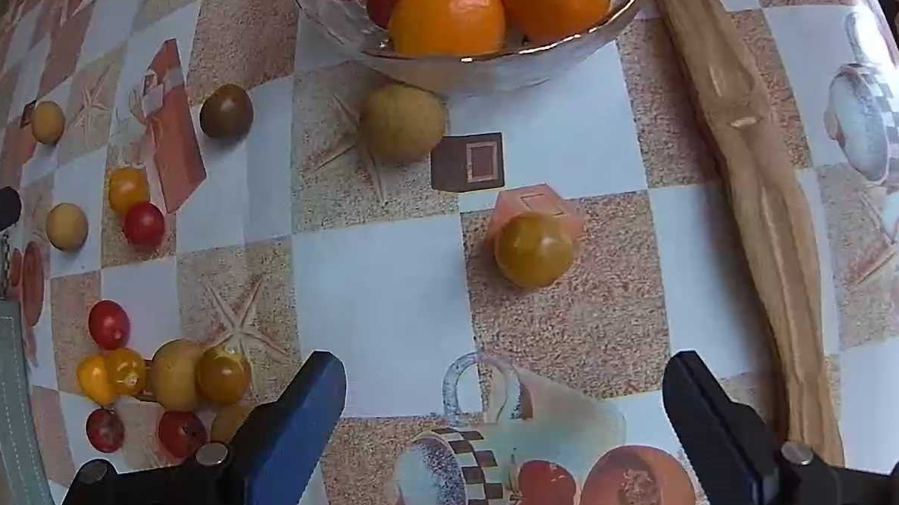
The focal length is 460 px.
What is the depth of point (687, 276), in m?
0.144
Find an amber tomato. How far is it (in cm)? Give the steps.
Pixel: (534, 249)
Edges: (497, 265), (569, 234)
Span in pixels = √((569 − 497)² + (265 − 234)²) = 78 px
Actual span ≈ 2.3 cm
Distance = focal length × actual span ÷ span in pixels = 460 × 2.3 ÷ 78 = 13.6 cm
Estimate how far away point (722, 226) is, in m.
0.144
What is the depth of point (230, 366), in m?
0.139
